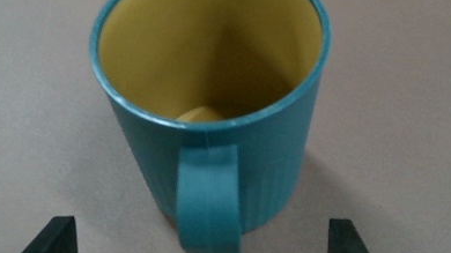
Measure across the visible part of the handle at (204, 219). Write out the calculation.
Actual span ≈ 1.8 cm
Opposite edges: (176, 221), (239, 218)
Apparent span = √((239 - 176)² + (221 - 218)²) = 63 px
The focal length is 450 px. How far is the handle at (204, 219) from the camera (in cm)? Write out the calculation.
Distance = focal length · actual span / apparent span = 450 · 1.8 / 63 = 12.9 cm
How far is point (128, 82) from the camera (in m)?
0.18
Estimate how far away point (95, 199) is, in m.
0.22
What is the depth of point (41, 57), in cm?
28.3
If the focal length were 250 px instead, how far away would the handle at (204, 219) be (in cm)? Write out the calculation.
Distance = focal length · actual span / apparent span = 250 · 1.8 / 63 = 7.1 cm
